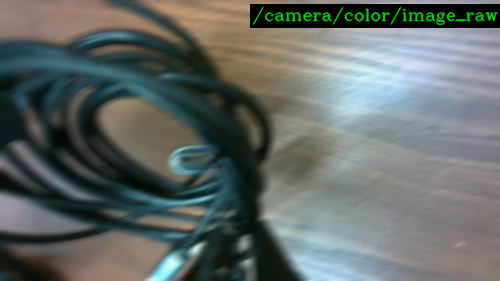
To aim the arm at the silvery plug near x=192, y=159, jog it 0.022 metres left and 0.022 metres up.
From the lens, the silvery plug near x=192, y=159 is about 0.101 metres away.
